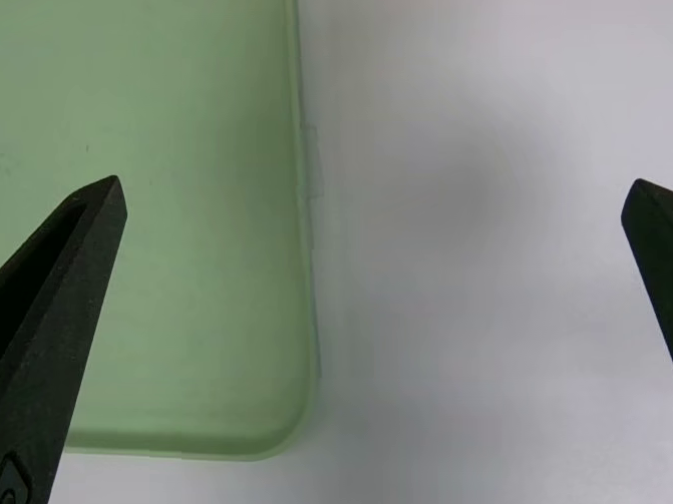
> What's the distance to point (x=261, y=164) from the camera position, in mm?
289 mm.
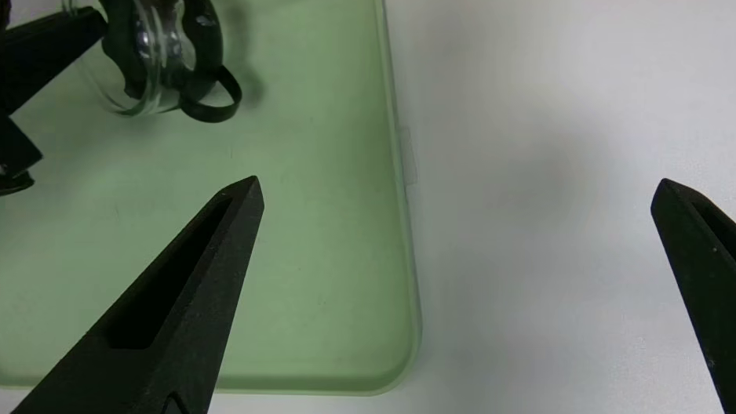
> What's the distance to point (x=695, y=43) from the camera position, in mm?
217 mm.
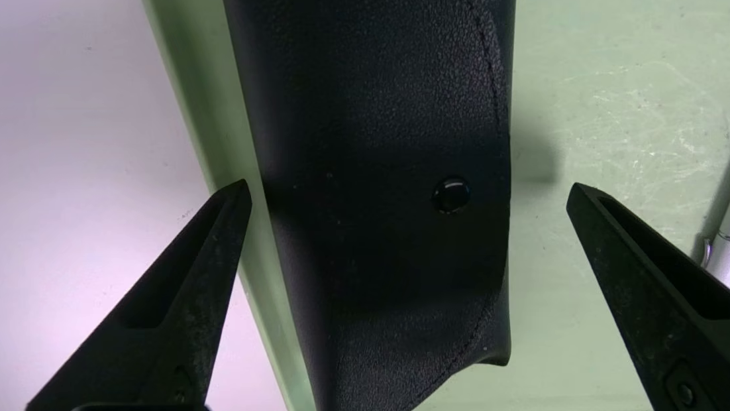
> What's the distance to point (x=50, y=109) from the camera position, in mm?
149 mm.
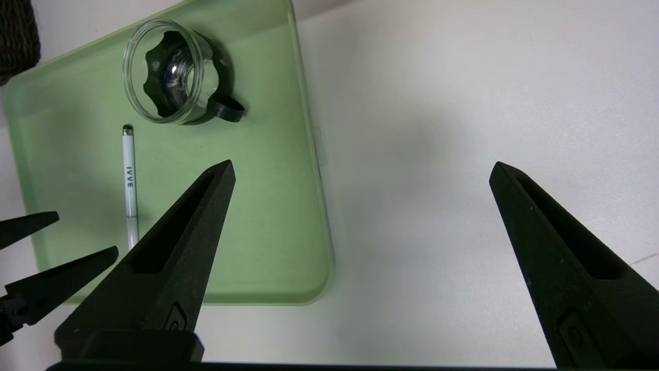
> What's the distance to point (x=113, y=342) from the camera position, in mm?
56 mm.
